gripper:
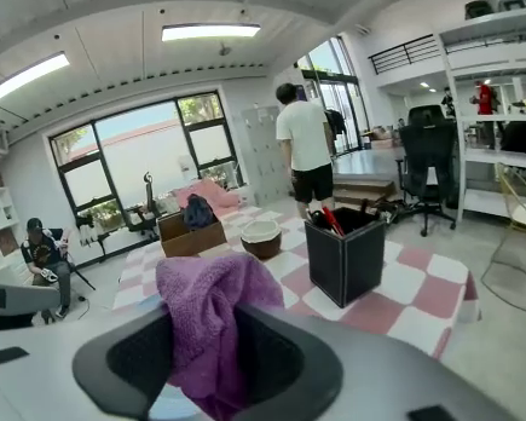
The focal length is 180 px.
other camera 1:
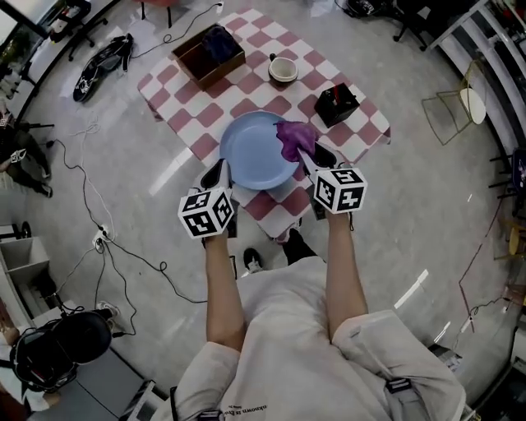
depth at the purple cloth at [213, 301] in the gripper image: 0.3 ft
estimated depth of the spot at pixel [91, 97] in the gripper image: 6.1 ft
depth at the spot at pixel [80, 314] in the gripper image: 3.7 ft
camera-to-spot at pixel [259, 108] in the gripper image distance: 10.6 ft
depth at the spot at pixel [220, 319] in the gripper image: 0.3 ft
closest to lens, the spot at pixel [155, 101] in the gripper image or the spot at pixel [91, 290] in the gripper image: the spot at pixel [91, 290] in the gripper image
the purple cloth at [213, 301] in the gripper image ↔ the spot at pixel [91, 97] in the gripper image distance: 12.4 ft
